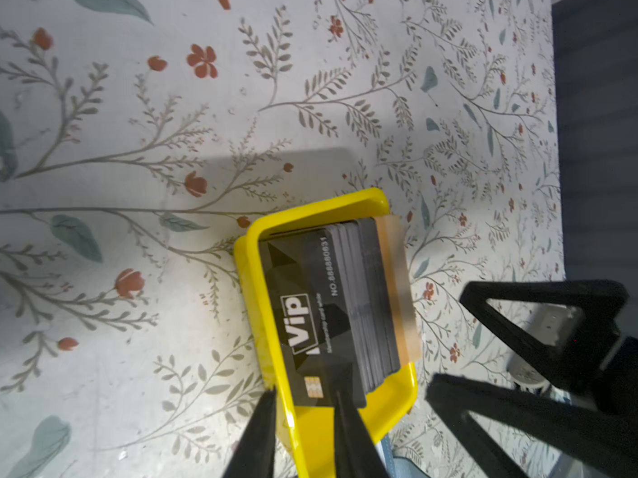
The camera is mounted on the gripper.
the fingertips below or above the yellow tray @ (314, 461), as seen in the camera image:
Above.
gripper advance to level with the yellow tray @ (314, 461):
0.022 meters.
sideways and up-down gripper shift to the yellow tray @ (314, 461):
Right by 0.006 meters, down by 0.068 meters.
